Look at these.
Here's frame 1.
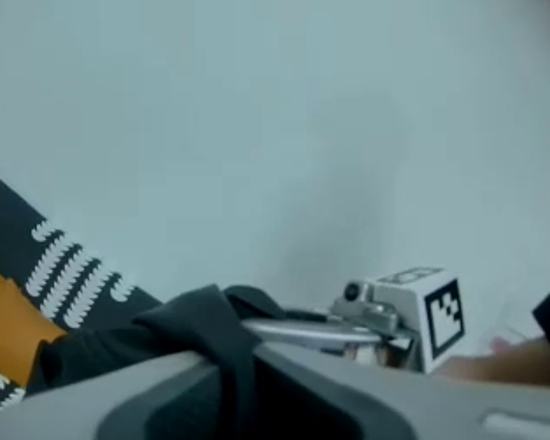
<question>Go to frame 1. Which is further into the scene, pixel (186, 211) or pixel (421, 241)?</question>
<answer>pixel (421, 241)</answer>
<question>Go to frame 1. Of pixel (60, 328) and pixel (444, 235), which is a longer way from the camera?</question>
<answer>pixel (444, 235)</answer>
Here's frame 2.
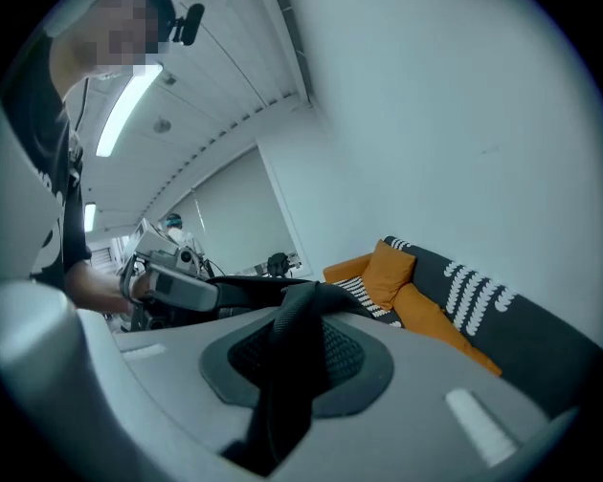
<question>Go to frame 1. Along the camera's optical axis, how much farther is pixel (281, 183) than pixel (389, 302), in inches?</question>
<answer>17.5 inches</answer>
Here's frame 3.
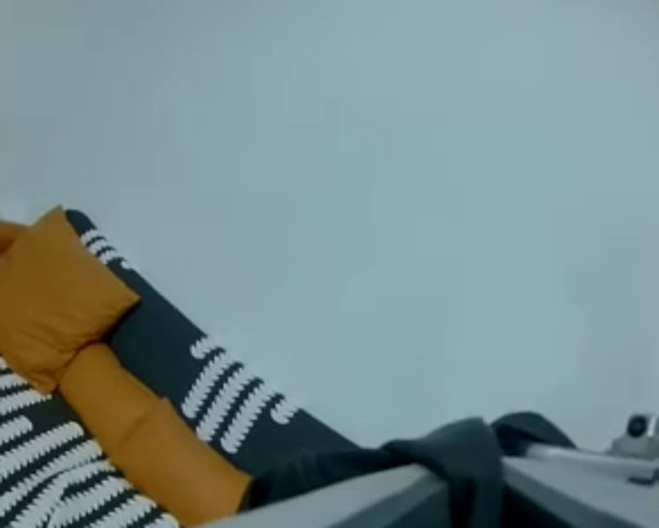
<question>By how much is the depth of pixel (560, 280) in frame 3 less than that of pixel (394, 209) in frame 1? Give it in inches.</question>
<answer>4.2 inches</answer>
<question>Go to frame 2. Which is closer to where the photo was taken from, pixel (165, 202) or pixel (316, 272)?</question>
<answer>pixel (316, 272)</answer>
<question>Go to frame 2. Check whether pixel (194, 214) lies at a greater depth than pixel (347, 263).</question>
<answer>yes</answer>
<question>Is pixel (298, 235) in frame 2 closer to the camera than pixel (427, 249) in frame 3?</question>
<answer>no</answer>
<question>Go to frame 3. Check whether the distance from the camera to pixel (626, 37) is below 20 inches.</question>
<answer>no</answer>
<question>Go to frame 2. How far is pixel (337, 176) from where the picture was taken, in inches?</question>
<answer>66.0 inches</answer>
